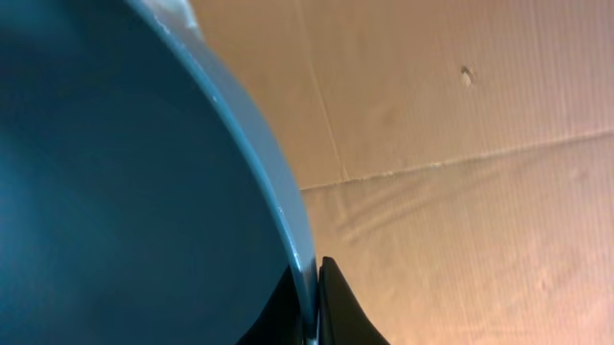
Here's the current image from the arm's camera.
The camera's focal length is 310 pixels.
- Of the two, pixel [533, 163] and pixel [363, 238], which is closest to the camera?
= pixel [533, 163]
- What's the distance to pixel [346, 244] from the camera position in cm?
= 52
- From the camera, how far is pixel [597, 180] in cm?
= 38
